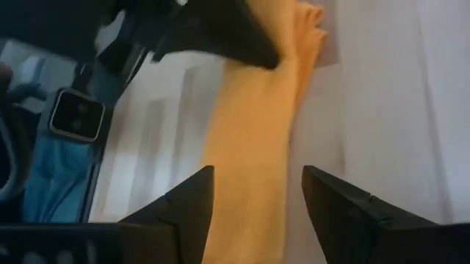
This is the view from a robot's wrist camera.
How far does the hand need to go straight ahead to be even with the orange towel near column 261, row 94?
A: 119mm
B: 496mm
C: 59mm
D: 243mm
C
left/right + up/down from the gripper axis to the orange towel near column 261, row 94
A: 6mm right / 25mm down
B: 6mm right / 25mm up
B
